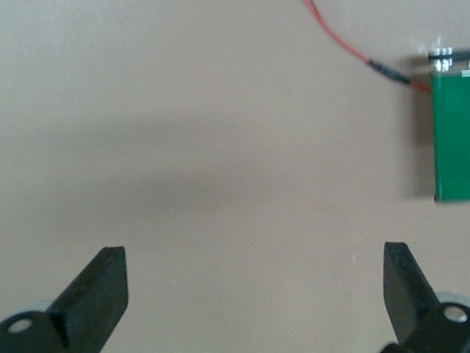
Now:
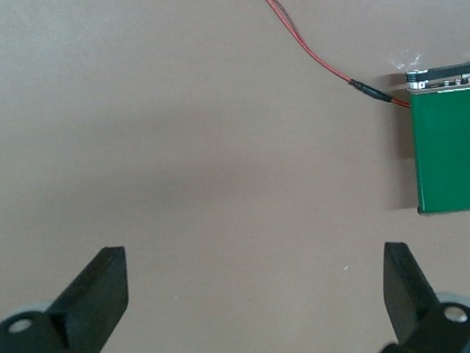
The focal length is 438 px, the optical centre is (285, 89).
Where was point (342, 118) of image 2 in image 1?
[358, 100]
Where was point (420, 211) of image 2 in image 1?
[437, 200]
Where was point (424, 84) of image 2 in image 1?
[447, 65]
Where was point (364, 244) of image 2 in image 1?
[375, 233]
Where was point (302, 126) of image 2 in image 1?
[316, 107]
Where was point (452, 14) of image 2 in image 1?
out of view
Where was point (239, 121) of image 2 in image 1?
[250, 98]
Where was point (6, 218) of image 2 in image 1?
[0, 191]
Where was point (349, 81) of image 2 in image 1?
[367, 62]
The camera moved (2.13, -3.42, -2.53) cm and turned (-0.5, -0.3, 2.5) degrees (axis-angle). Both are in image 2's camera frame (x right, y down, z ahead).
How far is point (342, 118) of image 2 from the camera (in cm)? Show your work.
In image 1: (358, 100)
Lens distortion: small
Corrected for the turn = (358, 100) rotated by (0.5, 0.3, -2.5) degrees = (361, 93)
Parallax in y = 93 − 118 = -25 px
Pixels from centre = 93 − 89 = 4 px
Depth = (focal length × move down − pixels from centre × move ahead) / parallax = (438 × (-3.42) − 4 × (-2.53)) / (-25) = (-1497.96 − (-10.12)) / (-25) = -1487.84 / (-25) = 59.5 cm
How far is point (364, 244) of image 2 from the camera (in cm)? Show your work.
In image 1: (375, 233)
Lens distortion: small
Corrected for the turn = (375, 233) rotated by (0.5, 0.3, -2.5) degrees = (383, 225)
Parallax in x = 383 − 364 = 19 px
Pixels from centre = 383 − 285 = 98 px
Depth = (focal length × move right − pixels from centre × move ahead) / parallax = (438 × 2.13 − 98 × (-2.53)) / 19 = (932.94 − (-247.94)) / 19 = 1180.88 / 19 = 62.2 cm
